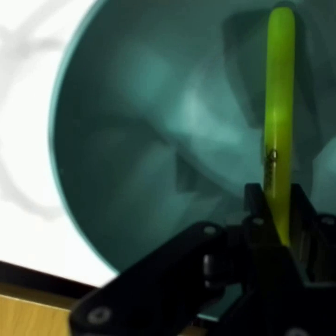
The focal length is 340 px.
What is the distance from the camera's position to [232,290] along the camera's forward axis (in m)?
0.158

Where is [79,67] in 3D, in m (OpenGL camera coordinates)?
(-0.025, 0.029, -0.102)

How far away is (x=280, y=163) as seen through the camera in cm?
14.5

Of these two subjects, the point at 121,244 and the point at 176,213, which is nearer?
the point at 121,244

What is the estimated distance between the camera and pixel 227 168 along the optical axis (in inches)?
7.32

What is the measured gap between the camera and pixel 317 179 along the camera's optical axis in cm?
18.5

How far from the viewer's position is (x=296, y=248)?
0.139m

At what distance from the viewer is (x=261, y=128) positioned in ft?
0.572

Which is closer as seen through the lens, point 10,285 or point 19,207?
point 19,207

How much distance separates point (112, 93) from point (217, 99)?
6.0 centimetres

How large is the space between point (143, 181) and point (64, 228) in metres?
0.089

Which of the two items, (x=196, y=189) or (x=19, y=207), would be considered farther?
(x=19, y=207)

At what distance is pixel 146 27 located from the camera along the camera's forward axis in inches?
4.79

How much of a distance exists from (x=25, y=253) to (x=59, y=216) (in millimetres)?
43

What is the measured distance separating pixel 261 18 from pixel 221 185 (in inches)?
3.41

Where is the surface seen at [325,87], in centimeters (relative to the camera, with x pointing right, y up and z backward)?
(7.7, 4.0, -16.1)

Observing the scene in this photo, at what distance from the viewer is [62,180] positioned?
118 mm
